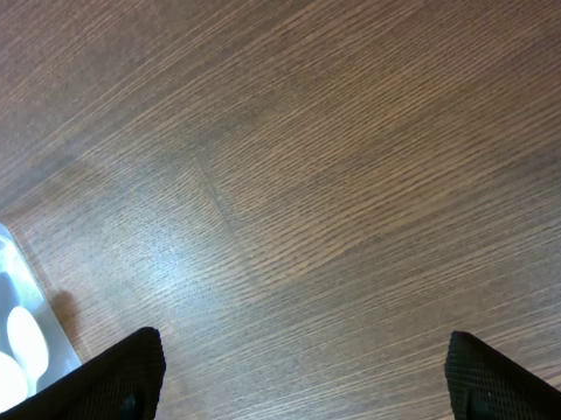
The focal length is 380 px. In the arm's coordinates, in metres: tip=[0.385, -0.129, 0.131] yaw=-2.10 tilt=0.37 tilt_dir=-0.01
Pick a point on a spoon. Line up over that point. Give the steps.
Spoon: pixel (28, 343)
Going straight down, the gripper lands at: (348, 240)
Gap right in the image ~ -0.231 m
Gap up in the image ~ -0.086 m
Image right, in the arm's axes = (cos(yaw), sin(yaw)) = (cos(-2.10), sin(-2.10)) = (-0.505, -0.863)
Image up, in the arm's axes = (-sin(yaw), cos(yaw)) = (0.863, -0.505)
Move = gap right * image right + gap up * image up = -0.231 * (-0.505, -0.863) + (-0.086) * (0.863, -0.505) = (0.042, 0.243) m
Goal = tip + move = (0.385, -0.129) + (0.042, 0.243) = (0.427, 0.114) m
Length of the move = sqrt(0.042**2 + 0.243**2) = 0.247 m
Already lined up (within 0.02 m)? 0.247 >= 0.02, so no
